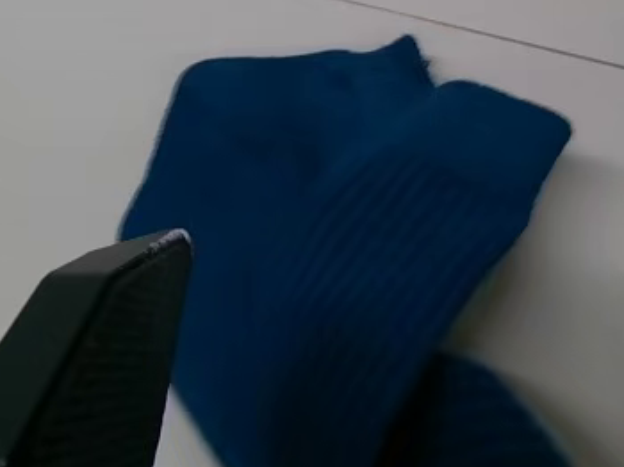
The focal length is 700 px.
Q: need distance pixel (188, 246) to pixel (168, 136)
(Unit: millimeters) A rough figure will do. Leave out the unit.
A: 59
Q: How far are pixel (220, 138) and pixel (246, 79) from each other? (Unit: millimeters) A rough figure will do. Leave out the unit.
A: 17
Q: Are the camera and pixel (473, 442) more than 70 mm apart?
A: Yes.
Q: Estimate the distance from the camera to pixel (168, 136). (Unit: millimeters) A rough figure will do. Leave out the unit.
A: 152
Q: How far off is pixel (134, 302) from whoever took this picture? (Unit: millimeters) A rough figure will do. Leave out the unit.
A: 82
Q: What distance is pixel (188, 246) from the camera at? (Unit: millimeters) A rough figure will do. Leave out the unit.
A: 98
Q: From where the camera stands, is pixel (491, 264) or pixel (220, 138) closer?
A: pixel (491, 264)
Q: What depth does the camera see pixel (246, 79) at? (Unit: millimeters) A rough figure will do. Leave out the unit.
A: 155
